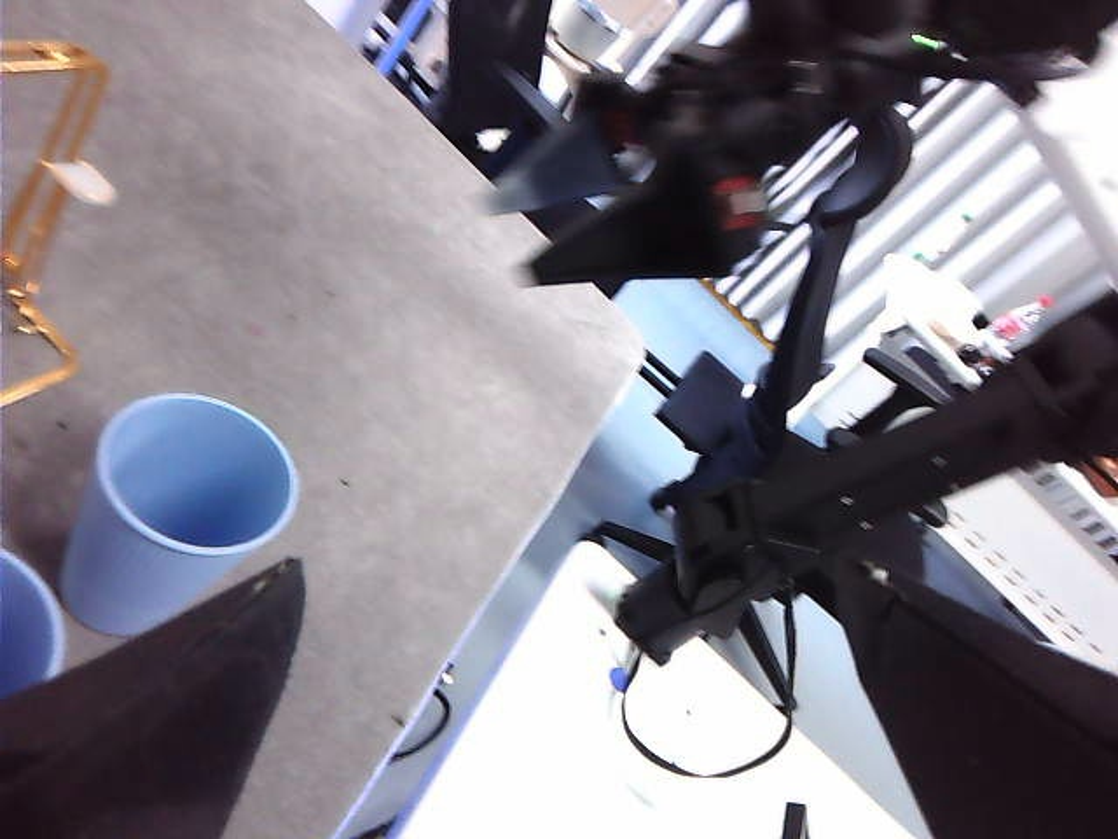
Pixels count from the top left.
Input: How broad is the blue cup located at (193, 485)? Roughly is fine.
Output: 0.08 metres
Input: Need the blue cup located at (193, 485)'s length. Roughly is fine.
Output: 0.12 metres
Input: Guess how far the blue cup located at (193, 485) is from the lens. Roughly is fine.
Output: 0.40 metres
